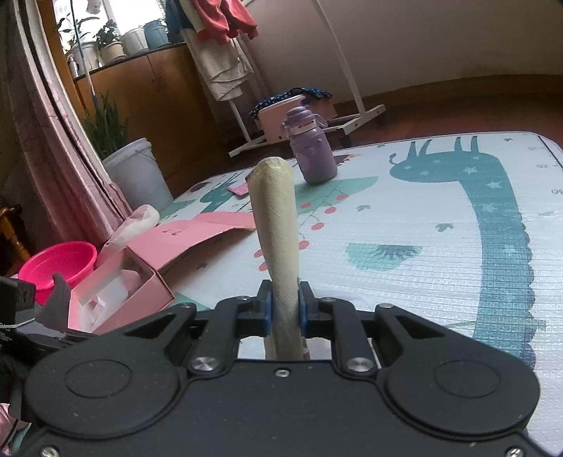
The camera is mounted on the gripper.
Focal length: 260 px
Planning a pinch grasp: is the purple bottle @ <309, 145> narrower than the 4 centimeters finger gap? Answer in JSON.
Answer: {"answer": false}
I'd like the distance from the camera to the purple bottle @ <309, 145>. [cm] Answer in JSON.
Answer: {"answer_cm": 57.8}
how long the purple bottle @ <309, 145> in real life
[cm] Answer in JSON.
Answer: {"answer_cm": 18.7}
